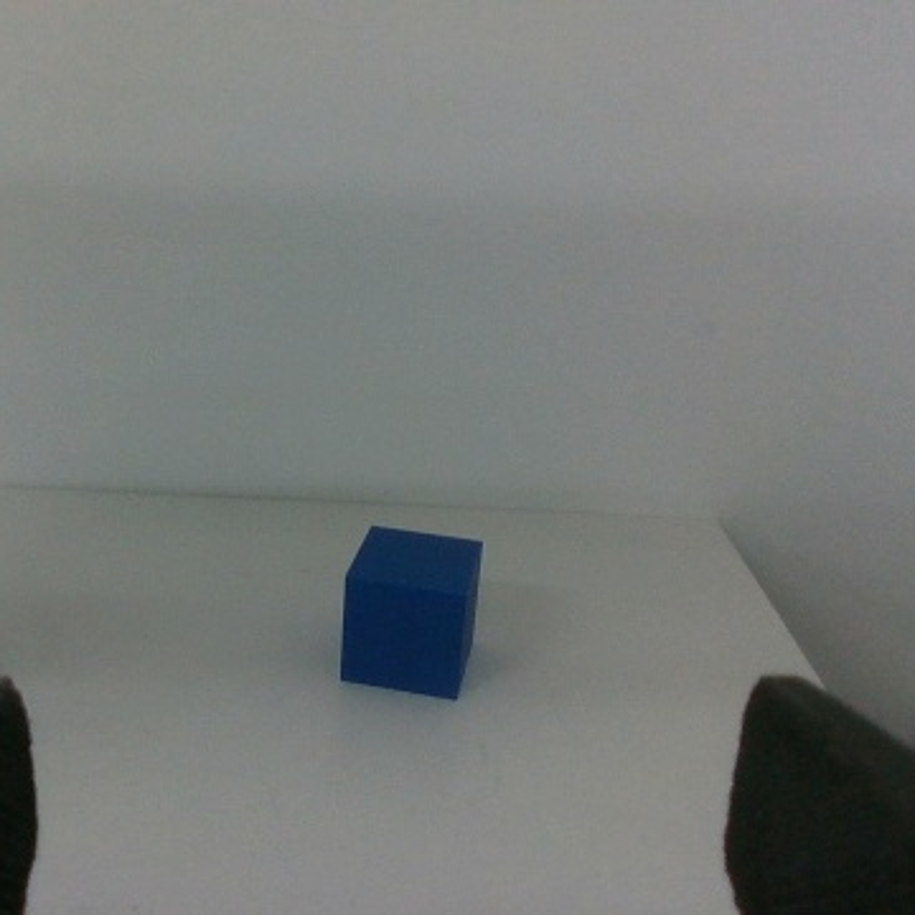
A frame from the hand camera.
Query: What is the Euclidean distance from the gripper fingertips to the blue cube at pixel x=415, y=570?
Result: 35.2cm.
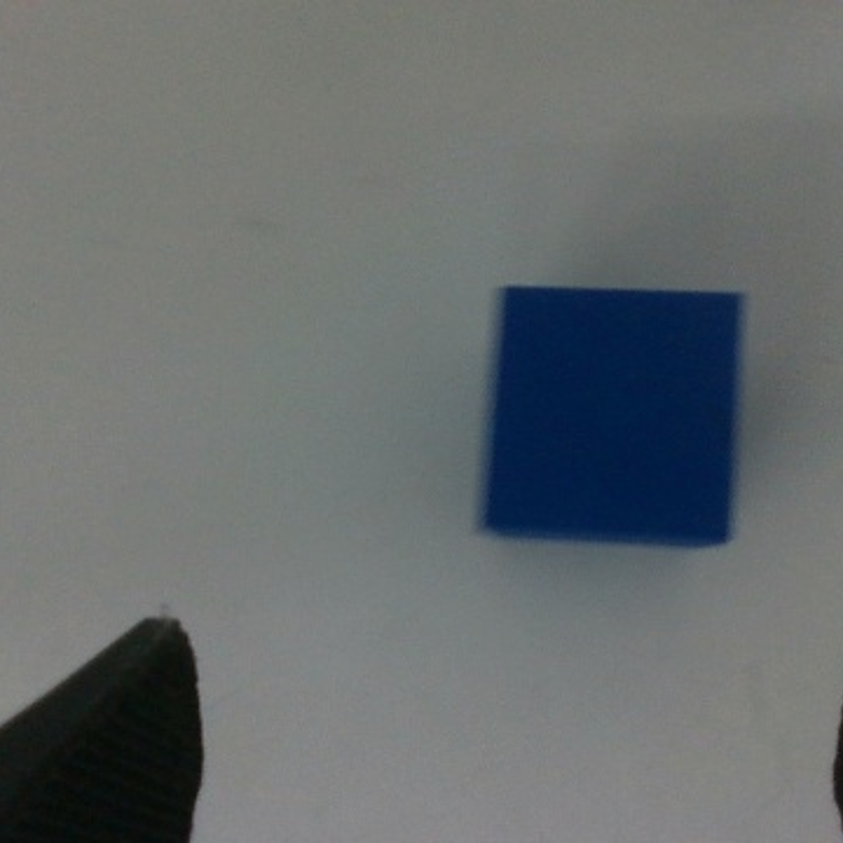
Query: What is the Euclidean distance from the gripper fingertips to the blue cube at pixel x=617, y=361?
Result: 10.2cm.
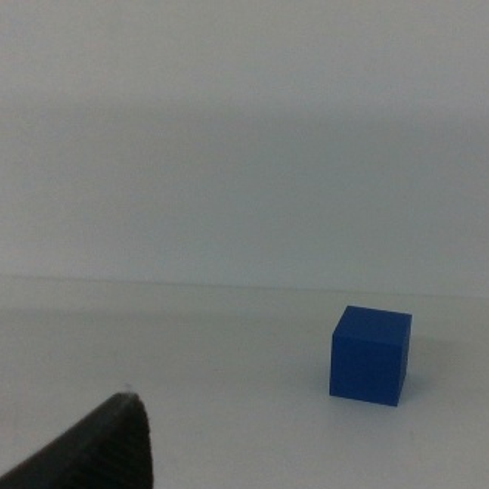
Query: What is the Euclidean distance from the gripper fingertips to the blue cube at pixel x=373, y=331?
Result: 35.2cm.
